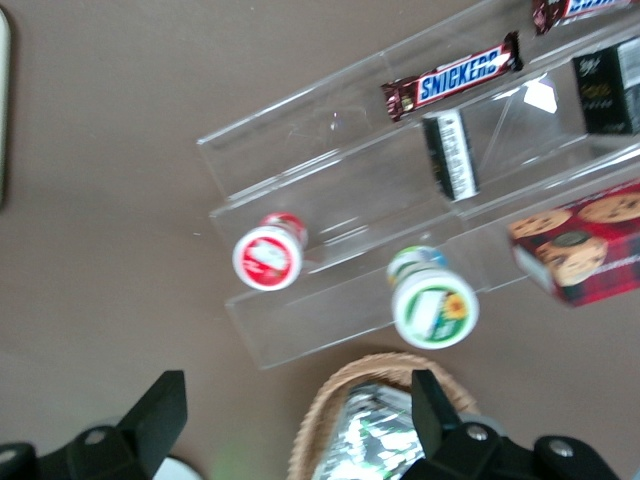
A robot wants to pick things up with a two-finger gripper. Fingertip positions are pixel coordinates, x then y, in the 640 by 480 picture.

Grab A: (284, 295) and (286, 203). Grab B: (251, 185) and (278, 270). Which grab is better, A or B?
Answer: A

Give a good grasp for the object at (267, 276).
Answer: [[263, 202], [292, 292]]

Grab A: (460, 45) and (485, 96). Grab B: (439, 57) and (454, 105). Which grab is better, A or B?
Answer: A

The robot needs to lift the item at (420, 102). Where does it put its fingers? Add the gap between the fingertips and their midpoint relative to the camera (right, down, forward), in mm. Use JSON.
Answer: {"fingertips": [[430, 59], [480, 98]], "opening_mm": 69, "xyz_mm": [142, -176, 417]}

